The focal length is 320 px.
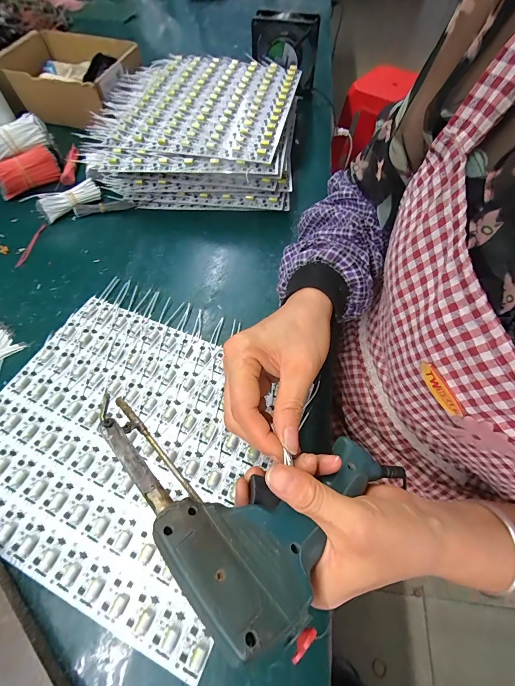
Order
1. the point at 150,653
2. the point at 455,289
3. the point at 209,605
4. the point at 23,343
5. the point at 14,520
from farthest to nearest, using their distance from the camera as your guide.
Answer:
the point at 23,343 → the point at 14,520 → the point at 150,653 → the point at 455,289 → the point at 209,605

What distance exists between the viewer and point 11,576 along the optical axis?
243 mm

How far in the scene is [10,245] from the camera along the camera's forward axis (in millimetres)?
448

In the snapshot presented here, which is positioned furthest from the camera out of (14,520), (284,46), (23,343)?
(284,46)

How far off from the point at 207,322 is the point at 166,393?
0.095 metres

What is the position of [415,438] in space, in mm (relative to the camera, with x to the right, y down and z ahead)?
(168, 101, 335)

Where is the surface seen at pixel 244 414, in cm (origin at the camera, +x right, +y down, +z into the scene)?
(-0.9, 4.8, 21.0)

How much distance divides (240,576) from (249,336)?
0.456 ft

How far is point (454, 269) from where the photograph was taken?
0.197 meters

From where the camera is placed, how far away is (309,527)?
191 millimetres

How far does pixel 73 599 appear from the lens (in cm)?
23.6

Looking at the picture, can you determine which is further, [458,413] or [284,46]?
[284,46]

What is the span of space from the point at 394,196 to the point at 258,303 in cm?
18.1

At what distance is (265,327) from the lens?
22.9 cm

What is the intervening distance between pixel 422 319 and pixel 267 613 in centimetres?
19.8

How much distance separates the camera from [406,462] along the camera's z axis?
33.5 cm

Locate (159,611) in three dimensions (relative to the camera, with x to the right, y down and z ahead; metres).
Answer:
(-0.072, 0.197, 0.233)

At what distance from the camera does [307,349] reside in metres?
0.227

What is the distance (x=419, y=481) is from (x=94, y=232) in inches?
20.65

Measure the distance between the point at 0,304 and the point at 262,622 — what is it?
17.32 inches

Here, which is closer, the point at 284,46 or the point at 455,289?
the point at 455,289

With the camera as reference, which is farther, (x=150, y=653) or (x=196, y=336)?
(x=196, y=336)

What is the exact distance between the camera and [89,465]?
28.6cm
